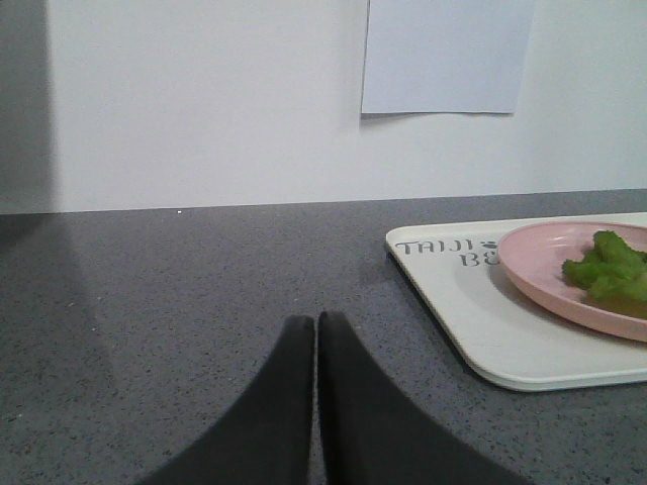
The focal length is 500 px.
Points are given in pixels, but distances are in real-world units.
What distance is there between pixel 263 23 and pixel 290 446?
619mm

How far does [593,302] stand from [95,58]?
594 millimetres

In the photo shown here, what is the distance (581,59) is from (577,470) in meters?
0.580

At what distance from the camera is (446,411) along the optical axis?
0.286 m

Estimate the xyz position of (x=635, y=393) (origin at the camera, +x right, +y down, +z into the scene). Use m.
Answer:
(0.193, 0.104, 0.300)

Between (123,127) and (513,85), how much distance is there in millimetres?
513

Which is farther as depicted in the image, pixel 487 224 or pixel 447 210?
pixel 447 210

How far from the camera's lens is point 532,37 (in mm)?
647

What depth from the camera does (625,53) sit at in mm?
663

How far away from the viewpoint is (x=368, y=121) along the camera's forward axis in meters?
0.668

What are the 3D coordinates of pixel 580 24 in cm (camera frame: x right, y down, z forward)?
(34.5, -25.3, 64.7)

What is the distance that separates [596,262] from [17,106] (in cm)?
67.0

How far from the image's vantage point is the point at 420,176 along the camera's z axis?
2.296 feet

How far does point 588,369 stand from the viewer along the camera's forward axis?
32.0 cm

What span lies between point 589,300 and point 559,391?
108 mm

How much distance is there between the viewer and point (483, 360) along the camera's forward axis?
331 millimetres

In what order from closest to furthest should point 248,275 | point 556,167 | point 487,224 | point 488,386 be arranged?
1. point 488,386
2. point 248,275
3. point 487,224
4. point 556,167

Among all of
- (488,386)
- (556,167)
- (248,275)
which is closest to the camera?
(488,386)

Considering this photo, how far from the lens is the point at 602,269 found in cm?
39.6

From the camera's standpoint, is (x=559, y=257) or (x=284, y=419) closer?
(x=284, y=419)

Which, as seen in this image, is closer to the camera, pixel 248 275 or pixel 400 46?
pixel 248 275

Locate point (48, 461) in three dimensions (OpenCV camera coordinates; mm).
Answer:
(-136, 124, 256)

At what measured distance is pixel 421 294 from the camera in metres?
0.406
